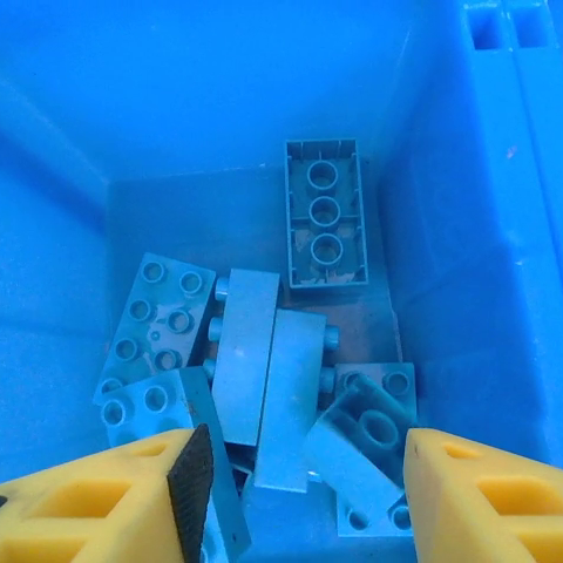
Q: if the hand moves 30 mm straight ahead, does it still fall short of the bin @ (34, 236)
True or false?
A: true
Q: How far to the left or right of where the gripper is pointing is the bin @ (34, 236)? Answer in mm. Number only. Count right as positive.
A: -94
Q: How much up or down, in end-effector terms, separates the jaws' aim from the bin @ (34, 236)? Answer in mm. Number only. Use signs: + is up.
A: 17
